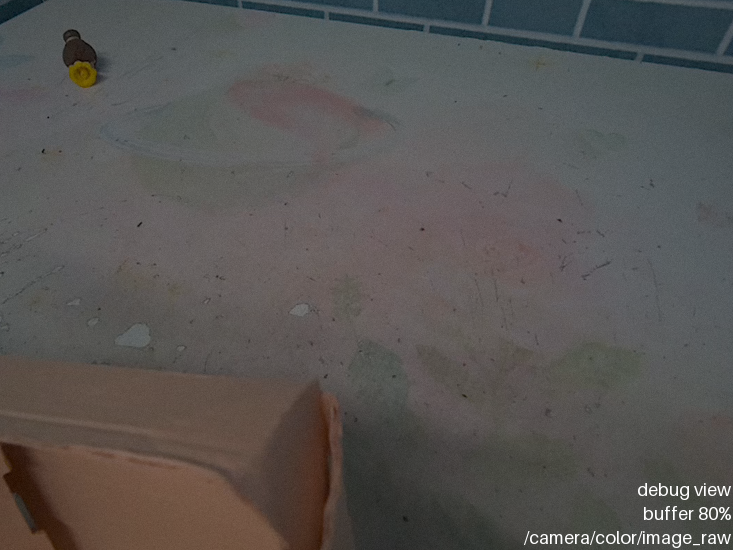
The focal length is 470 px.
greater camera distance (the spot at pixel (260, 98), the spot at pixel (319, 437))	The spot at pixel (260, 98).
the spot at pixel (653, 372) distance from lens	26.5 cm.
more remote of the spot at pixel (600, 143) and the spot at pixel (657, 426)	The spot at pixel (600, 143).
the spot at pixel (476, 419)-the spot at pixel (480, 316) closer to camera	The spot at pixel (476, 419).
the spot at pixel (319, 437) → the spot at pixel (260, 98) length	43.0 cm.
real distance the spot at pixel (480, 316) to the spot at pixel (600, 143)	21.5 cm.
